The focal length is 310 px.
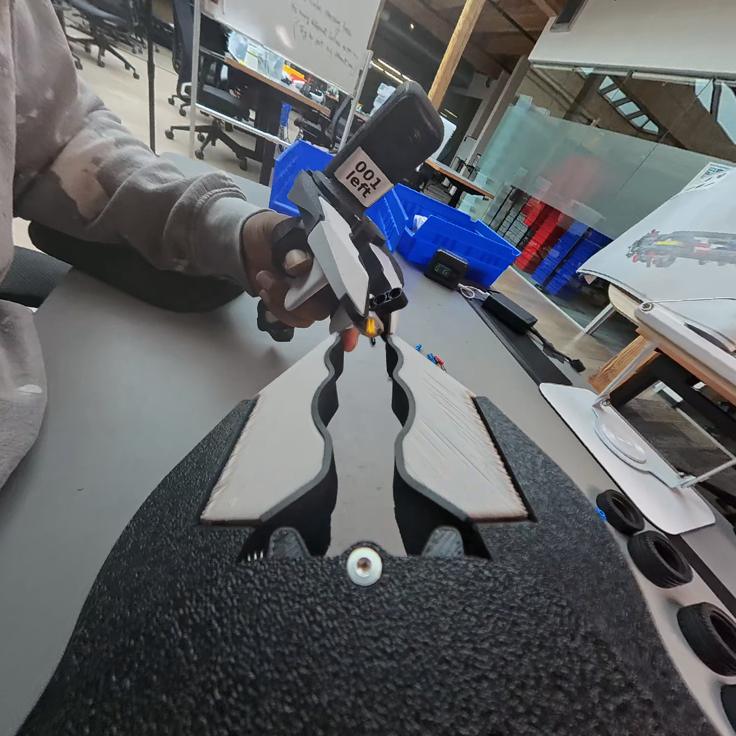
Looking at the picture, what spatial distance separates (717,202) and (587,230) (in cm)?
472.1

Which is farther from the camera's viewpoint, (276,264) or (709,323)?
(709,323)

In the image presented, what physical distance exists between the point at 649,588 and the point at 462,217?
2.776ft

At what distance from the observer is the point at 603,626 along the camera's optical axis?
4.8 centimetres

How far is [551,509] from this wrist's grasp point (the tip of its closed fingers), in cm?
10.6

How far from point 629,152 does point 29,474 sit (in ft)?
17.464

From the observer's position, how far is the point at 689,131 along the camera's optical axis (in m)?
3.141

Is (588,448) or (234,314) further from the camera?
(588,448)

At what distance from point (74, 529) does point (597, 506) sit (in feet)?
1.412

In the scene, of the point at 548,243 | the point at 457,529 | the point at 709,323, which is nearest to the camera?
the point at 457,529

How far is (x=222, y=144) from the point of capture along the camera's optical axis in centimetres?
319.2

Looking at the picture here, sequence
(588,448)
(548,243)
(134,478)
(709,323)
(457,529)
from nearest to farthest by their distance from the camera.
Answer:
1. (457,529)
2. (134,478)
3. (709,323)
4. (588,448)
5. (548,243)

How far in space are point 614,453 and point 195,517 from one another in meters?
0.511

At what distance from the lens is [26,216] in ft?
0.841

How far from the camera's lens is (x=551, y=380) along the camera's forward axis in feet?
1.710

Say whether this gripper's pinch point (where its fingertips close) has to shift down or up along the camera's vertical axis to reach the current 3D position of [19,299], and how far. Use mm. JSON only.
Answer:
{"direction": "up", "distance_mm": 48}

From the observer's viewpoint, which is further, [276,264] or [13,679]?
[276,264]

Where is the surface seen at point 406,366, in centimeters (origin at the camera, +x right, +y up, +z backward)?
(1.4, 0.0, -11.1)

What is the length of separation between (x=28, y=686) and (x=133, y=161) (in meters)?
0.343

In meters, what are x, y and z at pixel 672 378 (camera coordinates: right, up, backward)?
(1.398, -0.050, -1.417)

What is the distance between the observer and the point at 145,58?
4124mm

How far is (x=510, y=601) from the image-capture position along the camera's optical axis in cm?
4.8

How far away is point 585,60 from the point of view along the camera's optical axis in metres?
4.082

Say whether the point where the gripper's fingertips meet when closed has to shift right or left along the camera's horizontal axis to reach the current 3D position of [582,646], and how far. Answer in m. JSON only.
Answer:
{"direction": "right", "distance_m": 0.030}

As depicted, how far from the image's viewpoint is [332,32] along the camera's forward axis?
1.816m

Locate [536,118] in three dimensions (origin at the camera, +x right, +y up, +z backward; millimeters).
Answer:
(2591, 3849, -4760)

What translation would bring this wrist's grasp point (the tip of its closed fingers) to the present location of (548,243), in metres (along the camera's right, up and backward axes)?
(2.786, 1.897, -4.607)
